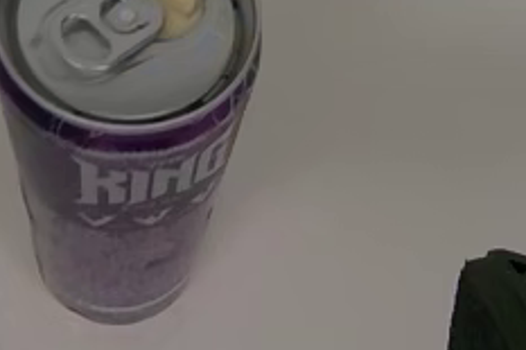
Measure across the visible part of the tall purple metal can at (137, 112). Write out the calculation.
True size ≈ 4.8 cm
Opposite edges: (5, 112), (242, 112)
Apparent size = 242 - 5 = 237 px
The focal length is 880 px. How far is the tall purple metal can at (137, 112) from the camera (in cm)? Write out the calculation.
Distance from the camera = focal length · true size / apparent size = 880 · 4.8 / 237 = 17.8 cm
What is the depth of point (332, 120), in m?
0.342
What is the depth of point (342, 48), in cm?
35.4
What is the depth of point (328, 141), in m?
0.339
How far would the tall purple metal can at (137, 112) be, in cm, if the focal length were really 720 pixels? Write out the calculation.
Distance from the camera = focal length · true size / apparent size = 720 · 4.8 / 237 = 14.6 cm
